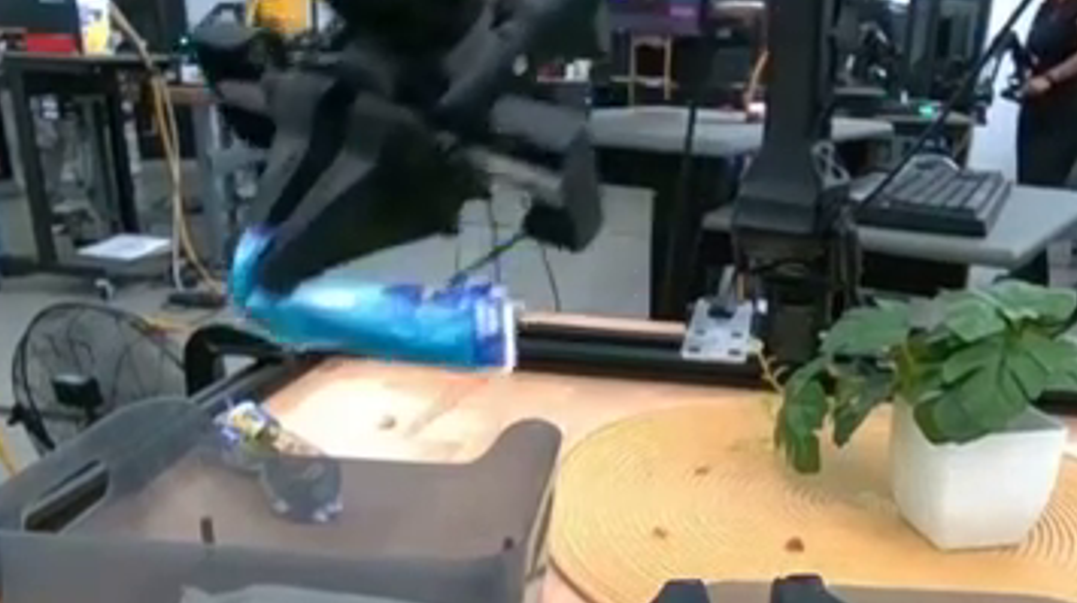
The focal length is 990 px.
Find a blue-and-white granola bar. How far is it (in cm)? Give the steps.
Position in the image: (377, 322)
Edge pixels: (228, 276), (514, 345)
Size in pixels = sqrt((514 - 228)^2 + (345 - 276)^2) = 294 px
Real size ≈ 10.5 cm
Distance from the camera = focal length * real size / size in pixels = 990 * 10.5 / 294 = 35.4 cm
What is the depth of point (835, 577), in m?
0.486
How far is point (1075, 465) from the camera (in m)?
0.636
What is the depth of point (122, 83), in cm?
390.7
